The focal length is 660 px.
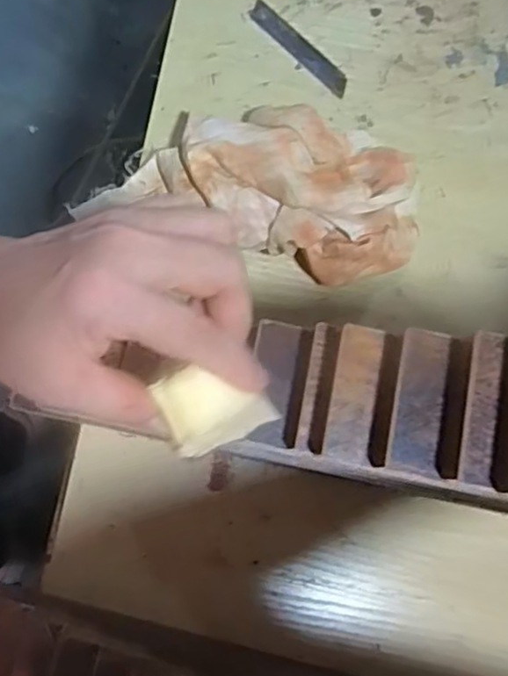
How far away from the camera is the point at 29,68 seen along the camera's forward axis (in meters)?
1.459

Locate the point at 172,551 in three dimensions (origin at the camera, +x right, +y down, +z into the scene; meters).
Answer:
(-0.056, 0.139, 0.426)

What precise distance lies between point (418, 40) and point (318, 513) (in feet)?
1.176

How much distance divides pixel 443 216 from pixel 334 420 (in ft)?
0.838

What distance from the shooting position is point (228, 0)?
50.0cm

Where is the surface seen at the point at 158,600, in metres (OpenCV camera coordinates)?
(-0.064, 0.168, 0.420)

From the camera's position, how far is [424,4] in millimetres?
526

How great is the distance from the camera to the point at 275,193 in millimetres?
422

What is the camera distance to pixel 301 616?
1.403 feet

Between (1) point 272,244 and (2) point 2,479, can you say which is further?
(2) point 2,479

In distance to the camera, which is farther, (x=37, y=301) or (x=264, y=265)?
(x=264, y=265)

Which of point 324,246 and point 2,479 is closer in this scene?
point 324,246

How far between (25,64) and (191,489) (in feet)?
4.468

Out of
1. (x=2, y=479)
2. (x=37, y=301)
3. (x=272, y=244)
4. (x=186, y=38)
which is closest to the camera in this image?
(x=37, y=301)

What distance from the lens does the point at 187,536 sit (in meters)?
0.428

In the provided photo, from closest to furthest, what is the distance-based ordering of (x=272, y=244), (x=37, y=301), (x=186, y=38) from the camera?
(x=37, y=301), (x=272, y=244), (x=186, y=38)

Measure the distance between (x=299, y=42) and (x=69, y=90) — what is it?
1115mm

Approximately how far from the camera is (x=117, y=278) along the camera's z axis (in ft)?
0.772

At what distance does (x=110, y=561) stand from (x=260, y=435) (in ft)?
0.564

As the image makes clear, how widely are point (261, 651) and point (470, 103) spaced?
41.3 cm

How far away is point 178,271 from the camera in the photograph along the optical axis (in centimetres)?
25.5

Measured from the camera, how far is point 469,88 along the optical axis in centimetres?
51.9

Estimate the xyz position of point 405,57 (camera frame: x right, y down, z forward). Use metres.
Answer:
(0.109, -0.213, 0.516)
